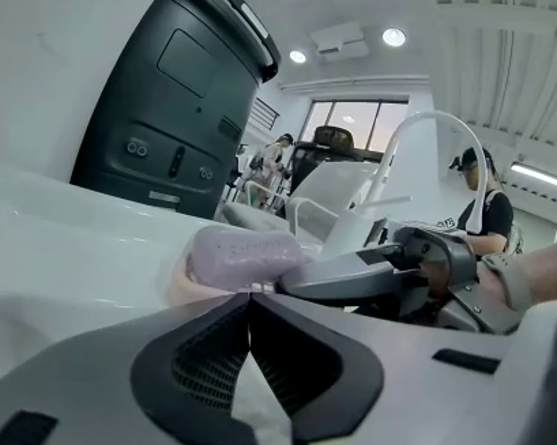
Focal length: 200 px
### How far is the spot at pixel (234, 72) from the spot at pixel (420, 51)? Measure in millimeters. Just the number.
5837

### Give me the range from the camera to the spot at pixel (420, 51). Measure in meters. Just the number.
3.473

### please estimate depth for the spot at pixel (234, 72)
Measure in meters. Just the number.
0.508

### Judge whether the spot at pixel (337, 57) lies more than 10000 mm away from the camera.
no

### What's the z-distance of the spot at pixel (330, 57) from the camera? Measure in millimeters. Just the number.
4723

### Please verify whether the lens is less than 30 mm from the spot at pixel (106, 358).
no

